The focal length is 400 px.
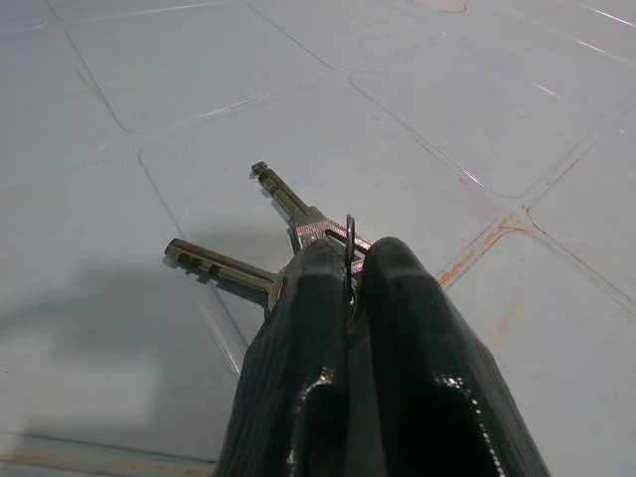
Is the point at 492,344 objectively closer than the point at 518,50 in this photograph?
Yes

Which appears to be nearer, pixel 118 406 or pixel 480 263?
pixel 118 406

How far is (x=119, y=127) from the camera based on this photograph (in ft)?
0.516

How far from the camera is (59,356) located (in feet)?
0.310

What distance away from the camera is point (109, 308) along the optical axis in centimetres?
10.4

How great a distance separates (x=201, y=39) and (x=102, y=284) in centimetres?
16.7

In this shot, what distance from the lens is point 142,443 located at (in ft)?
0.278

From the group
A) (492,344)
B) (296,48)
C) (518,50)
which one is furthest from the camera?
(518,50)

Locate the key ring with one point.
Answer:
(348, 248)

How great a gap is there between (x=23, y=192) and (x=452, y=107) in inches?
7.29

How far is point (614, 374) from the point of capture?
0.110 meters

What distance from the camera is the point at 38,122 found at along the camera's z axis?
154mm

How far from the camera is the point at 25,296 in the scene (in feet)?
0.340

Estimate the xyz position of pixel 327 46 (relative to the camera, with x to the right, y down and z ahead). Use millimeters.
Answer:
(6, -110, 238)

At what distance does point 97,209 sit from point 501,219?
138 mm

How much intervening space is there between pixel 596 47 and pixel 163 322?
358 millimetres

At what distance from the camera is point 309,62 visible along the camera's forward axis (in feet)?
0.719

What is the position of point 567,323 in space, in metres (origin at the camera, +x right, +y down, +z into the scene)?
(0.075, 0.027, 0.120)
